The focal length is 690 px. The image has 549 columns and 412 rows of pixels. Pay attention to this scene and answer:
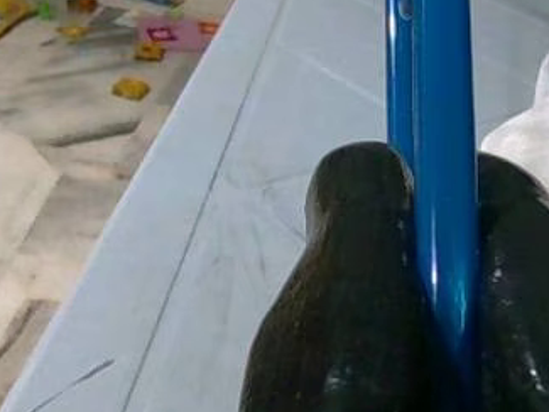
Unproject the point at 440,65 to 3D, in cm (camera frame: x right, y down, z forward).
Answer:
(2.0, -1.7, 8.0)

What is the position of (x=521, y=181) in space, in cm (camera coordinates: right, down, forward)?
(3.0, -0.3, 8.0)

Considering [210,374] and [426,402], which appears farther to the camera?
[210,374]

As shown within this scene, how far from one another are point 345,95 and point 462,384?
304 millimetres

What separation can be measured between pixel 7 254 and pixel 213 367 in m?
1.143

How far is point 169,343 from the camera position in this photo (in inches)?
8.43

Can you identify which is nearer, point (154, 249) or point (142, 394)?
point (142, 394)

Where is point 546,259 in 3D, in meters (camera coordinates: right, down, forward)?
(0.027, 0.005, 0.067)

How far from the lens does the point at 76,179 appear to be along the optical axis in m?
1.454

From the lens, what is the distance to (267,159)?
30.0 centimetres

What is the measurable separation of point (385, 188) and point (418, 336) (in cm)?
2.3

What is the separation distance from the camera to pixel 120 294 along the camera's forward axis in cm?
22.8

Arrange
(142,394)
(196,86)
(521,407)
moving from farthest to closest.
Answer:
(196,86)
(142,394)
(521,407)

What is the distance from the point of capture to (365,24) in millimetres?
454

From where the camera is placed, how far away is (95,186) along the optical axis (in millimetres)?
1440

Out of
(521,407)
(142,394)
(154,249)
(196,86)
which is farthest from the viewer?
(196,86)

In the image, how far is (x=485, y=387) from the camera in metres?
0.064

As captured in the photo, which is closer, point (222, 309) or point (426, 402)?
point (426, 402)

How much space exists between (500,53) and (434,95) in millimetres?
408

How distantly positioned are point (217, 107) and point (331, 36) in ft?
0.417

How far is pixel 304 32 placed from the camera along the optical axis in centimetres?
42.6

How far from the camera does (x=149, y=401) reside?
198mm

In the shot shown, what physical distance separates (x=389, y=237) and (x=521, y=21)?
503mm
